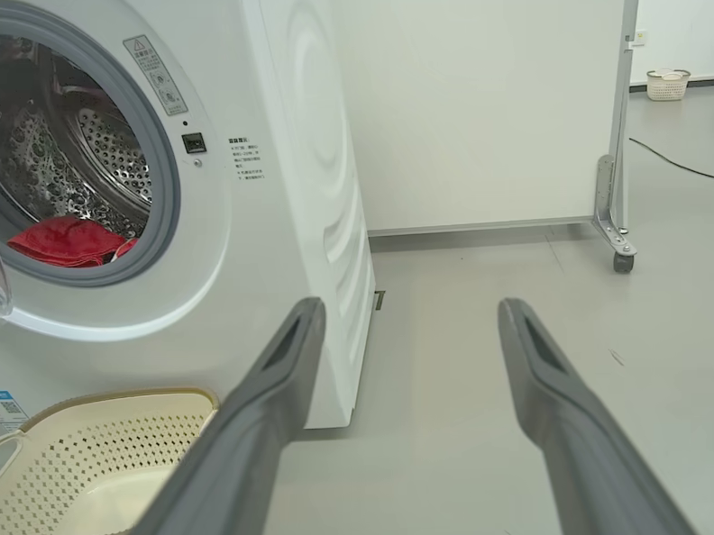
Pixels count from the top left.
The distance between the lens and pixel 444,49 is 93 centimetres.
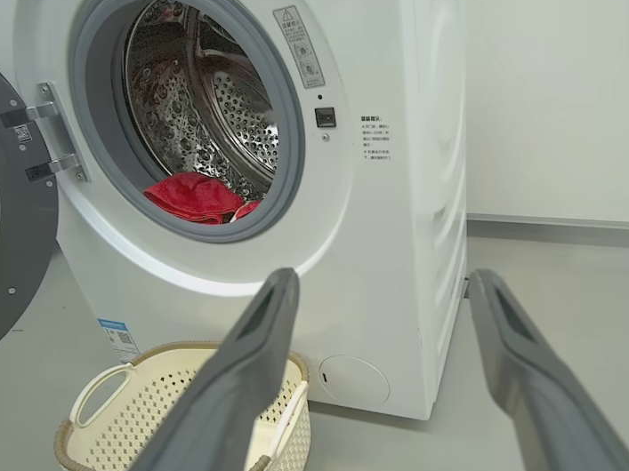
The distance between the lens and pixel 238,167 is 69 centimetres.
